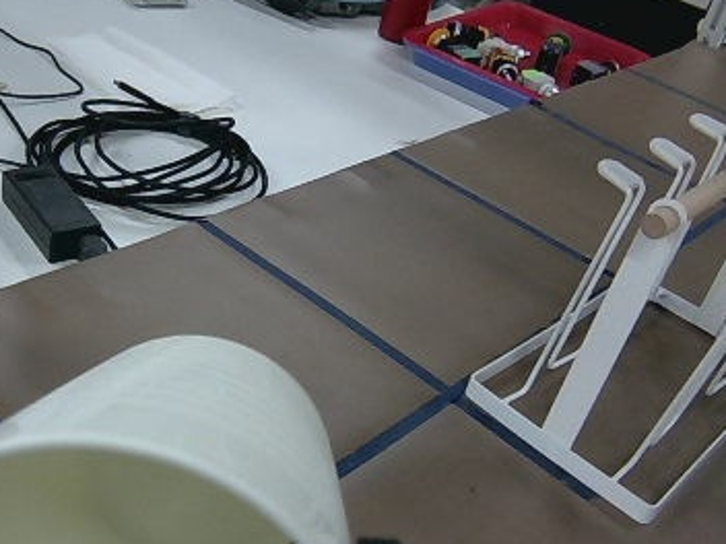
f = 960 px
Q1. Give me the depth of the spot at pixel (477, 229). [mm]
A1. 795 mm

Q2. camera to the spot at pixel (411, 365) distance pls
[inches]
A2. 24.7 in

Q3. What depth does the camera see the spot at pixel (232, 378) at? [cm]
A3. 17.5 cm

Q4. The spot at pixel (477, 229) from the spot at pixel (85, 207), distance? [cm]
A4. 32.4 cm

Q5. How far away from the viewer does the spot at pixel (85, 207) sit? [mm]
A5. 777 mm

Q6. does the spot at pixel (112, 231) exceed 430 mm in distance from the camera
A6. yes

